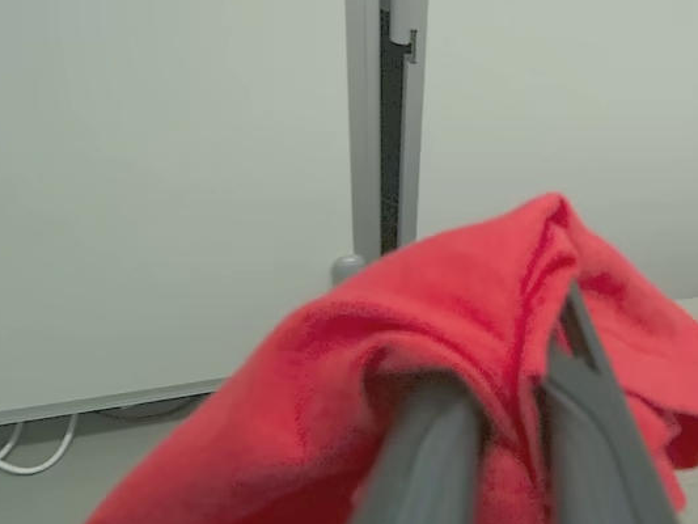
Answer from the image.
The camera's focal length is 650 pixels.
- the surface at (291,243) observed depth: 29.1 inches
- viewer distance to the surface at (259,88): 25.0 inches
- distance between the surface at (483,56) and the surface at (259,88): 8.6 inches
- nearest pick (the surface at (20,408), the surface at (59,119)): the surface at (59,119)
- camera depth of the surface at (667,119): 26.9 inches
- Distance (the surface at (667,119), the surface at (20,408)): 31.6 inches
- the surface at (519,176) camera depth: 28.3 inches
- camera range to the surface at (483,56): 24.8 inches
